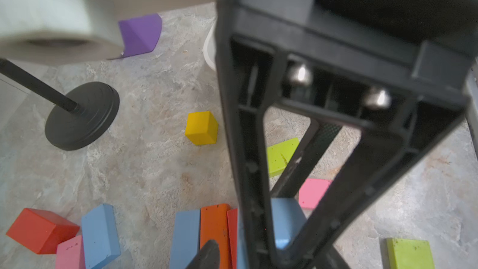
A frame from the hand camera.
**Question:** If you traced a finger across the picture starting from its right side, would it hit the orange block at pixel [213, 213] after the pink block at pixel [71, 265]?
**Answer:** no

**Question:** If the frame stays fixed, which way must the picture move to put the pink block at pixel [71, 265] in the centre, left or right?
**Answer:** right

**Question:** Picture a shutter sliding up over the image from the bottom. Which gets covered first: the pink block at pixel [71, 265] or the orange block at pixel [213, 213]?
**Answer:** the pink block

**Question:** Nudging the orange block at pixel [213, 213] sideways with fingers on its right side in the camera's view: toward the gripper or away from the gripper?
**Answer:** away from the gripper

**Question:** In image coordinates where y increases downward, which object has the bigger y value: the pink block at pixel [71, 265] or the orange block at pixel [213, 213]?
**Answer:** the pink block

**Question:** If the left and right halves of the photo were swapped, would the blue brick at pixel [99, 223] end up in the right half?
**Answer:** yes

